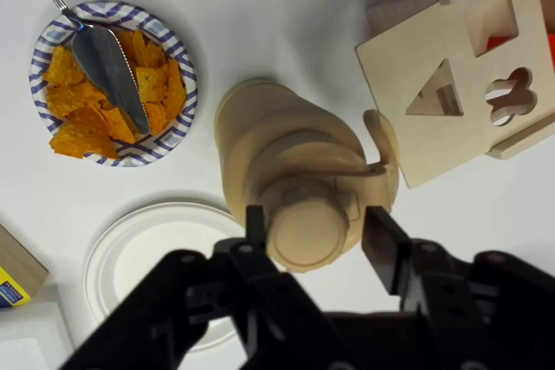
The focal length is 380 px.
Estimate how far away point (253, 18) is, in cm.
37.5
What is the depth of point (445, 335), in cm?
7.8
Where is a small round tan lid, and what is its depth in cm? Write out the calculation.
Position in the image: (309, 224)
Endpoints: (302, 183), (312, 269)
Size in pixels = √((312 − 302)² + (269 − 183)²) = 87 px
Physical size ≈ 4.0 cm
Distance = focal length × physical size / size in pixels = 380 × 4.0 / 87 = 17.5 cm
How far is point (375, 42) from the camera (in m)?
0.270
